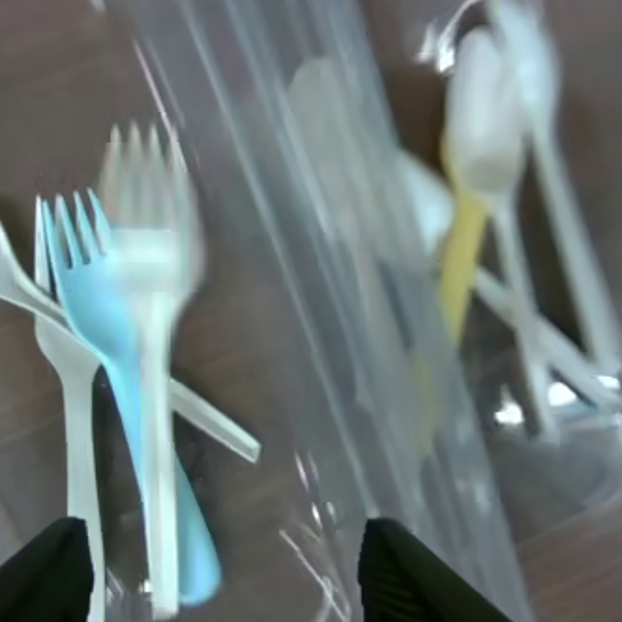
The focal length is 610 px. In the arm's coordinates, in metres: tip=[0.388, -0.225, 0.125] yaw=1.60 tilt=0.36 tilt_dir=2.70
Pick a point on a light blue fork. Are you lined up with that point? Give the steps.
Light blue fork: pixel (122, 358)
Spot straight below the gripper: (168, 375)
Gap right in the picture ≈ -0.017 m
Gap up in the picture ≈ 0.007 m
Picture right, in the arm's axes = (cos(yaw), sin(yaw)) = (cos(1.60), sin(1.60)) = (-0.029, 1.000)
Picture up, in the arm's axes = (-sin(yaw), cos(yaw)) = (-1.000, -0.029)
Move = gap right × picture right + gap up × picture up = -0.017 × (-0.029, 1.000) + 0.007 × (-1.000, -0.029) = (-0.007, -0.017) m
New position = tip + move = (0.388, -0.225) + (-0.007, -0.017) = (0.381, -0.242) m
Distance to move = √((-0.007)² + (-0.017)²) = 0.018 m
Lined up (within 0.02 m)? 0.018 < 0.02, so yes
